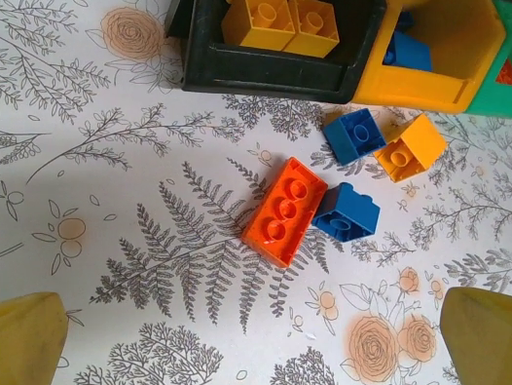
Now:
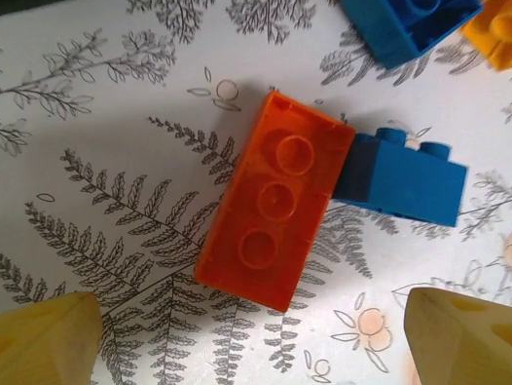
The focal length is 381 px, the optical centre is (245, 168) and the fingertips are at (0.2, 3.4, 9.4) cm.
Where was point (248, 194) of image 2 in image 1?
[275, 203]
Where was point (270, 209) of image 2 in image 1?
[285, 213]
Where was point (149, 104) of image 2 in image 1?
[228, 151]
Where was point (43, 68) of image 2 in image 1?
[183, 121]
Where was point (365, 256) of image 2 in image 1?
[326, 260]
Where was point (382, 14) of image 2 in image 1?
[344, 137]
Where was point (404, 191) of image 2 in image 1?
[353, 210]
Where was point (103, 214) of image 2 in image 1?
[196, 198]
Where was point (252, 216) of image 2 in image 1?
[275, 215]
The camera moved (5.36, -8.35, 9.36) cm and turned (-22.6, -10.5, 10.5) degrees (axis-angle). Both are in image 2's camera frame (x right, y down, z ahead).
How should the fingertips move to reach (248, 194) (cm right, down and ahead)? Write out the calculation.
Same point in image 1: (275, 203)
Lens distortion: small
Without the rotation = (275, 203) rotated by (22.6, 10.5, -10.5) degrees = (343, 34)
Disparity in y = 34 − 194 = -160 px
Pixels from centre = 34 − 168 = -134 px
Depth = (focal length × move down − pixels from centre × move ahead) / disparity = (381 × (-8.35) − (-134) × 9.36) / (-160) = (-3181.35 − (-1254.24)) / (-160) = -1927.11 / (-160) = 12.0 cm
Right of the camera = (x − centre x) × depth / focal length = (248 − 245) × 12.0 / 381 = 0.1 cm
Down from the camera = (y − centre y) × depth / focal length = (194 − 168) × 12.0 / 381 = 0.8 cm
From the fingertips = (right, down, depth) − fingertips = (0.1, 0.8, 12.0) − (0.2, 3.4, 9.4) = (-0.1, -2.6, 2.6) cm
Between the fingers? no
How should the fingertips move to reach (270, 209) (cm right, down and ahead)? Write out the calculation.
Same point in image 1: (285, 213)
Lens distortion: small
Without the rotation = (285, 213) rotated by (22.6, 10.5, -10.5) degrees = (355, 43)
Disparity in y = 43 − 209 = -166 px
Pixels from centre = 43 − 168 = -125 px
Depth = (focal length × move down − pixels from centre × move ahead) / disparity = (381 × (-8.35) − (-125) × 9.36) / (-166) = (-3181.35 − (-1170)) / (-166) = -2011.35 / (-166) = 12.1 cm
Right of the camera = (x − centre x) × depth / focal length = (270 − 245) × 12.1 / 381 = 0.8 cm
Down from the camera = (y − centre y) × depth / focal length = (209 − 168) × 12.1 / 381 = 1.3 cm
From the fingertips = (right, down, depth) − fingertips = (0.8, 1.3, 12.1) − (0.2, 3.4, 9.4) = (0.6, -2.1, 2.7) cm
Between the fingers? no
